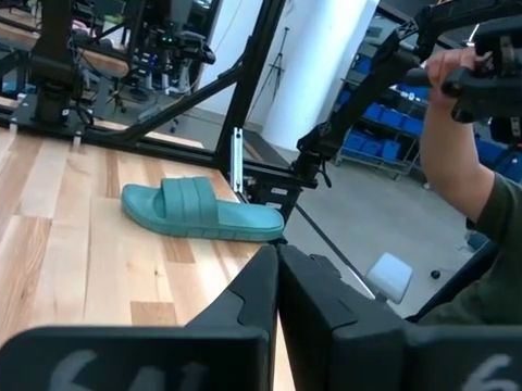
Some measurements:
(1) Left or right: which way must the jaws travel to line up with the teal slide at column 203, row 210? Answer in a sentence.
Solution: The teal slide at column 203, row 210 lies to the gripper's left.
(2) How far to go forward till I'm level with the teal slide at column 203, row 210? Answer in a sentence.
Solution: Projected onto the approach axis, the distance from the fingertips to the teal slide at column 203, row 210 comes to 383 millimeters.
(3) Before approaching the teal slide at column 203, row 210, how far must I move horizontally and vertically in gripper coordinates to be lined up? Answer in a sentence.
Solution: The in-plane displacement from the gripper axis to the teal slide at column 203, row 210 amounts to 74 millimeters left and 135 millimeters down.
